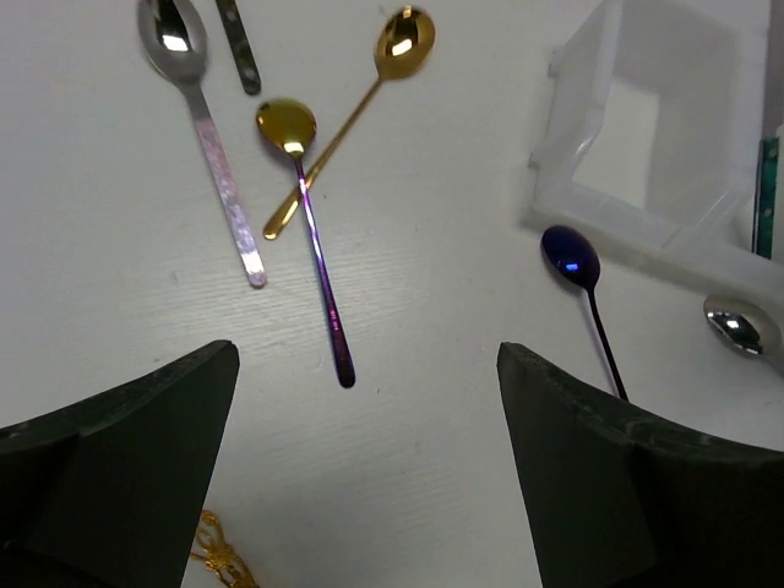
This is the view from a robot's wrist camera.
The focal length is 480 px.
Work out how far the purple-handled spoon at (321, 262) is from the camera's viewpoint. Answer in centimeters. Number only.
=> 32.1
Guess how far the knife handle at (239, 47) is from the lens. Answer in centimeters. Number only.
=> 33.4
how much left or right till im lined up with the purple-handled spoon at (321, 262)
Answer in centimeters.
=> 3.6 left
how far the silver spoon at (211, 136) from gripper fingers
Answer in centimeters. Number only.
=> 23.5
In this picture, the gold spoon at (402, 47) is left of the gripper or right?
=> right
